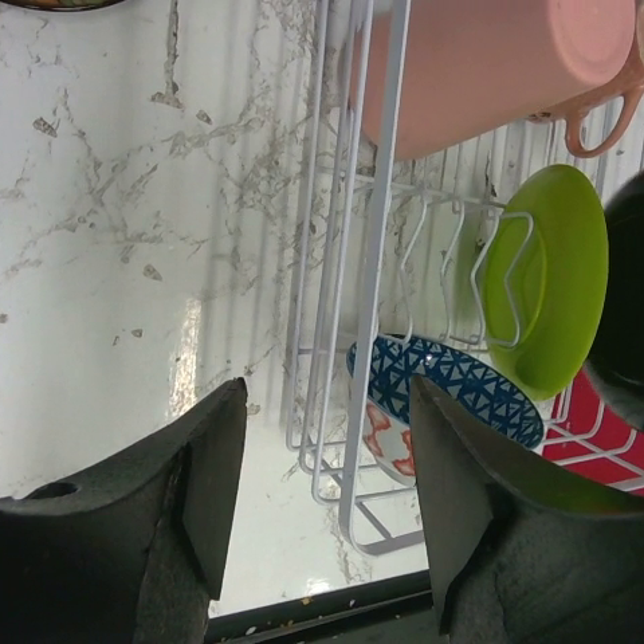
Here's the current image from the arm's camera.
Question: As the image shows it, is the rack at pixel column 400, row 231 left or right of the lime-green round plate at pixel column 558, row 278?
Answer: left

Question: If the gripper wants to line up with the patterned bowl at pixel column 483, row 392, which way should it move laterally?
Answer: right

Question: Take the rack at pixel column 400, row 231 as the reference point: in the frame, is the patterned bowl at pixel column 483, row 392 up or down from it?
Answer: down

Question: For reaching the patterned bowl at pixel column 483, row 392, does the lime-green round plate at pixel column 558, row 278 go up or down in the picture?
Answer: down

Question: Moving the gripper 1.6 inches ahead, are its fingertips carried past the patterned bowl at pixel column 483, row 392? Reply YES or NO.
Answer: NO

